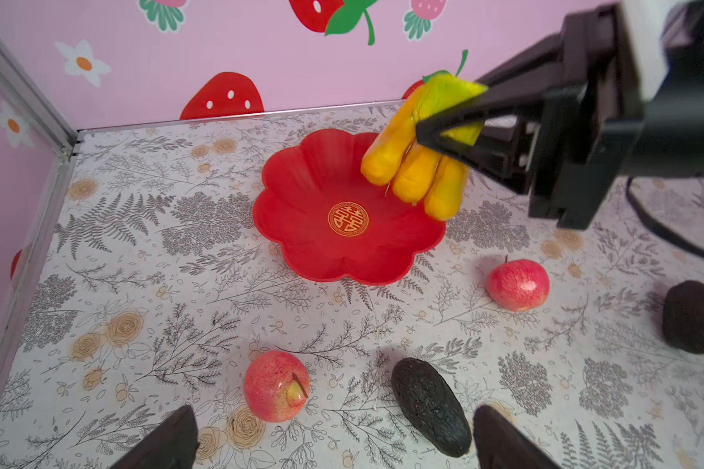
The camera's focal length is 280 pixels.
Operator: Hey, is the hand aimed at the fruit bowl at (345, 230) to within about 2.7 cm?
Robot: No.
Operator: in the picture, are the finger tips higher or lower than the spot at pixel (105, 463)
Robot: Higher.
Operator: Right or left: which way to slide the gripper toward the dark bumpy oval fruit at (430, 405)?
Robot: right
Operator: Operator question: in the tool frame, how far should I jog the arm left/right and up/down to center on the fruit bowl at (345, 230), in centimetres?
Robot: right by 1.4, down by 6.5
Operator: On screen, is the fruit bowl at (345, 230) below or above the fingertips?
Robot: Above.
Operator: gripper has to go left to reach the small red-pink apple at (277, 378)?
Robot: Yes.
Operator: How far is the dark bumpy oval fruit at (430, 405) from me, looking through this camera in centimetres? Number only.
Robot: 26.2
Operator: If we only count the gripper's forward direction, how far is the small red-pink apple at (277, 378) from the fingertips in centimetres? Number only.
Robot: 12.4
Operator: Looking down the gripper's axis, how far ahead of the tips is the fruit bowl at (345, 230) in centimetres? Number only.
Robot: 32.2
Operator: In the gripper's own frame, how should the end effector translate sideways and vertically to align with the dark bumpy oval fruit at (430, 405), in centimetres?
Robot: right by 8.7, down by 14.4
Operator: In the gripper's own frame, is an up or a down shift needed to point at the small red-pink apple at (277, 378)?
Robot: down
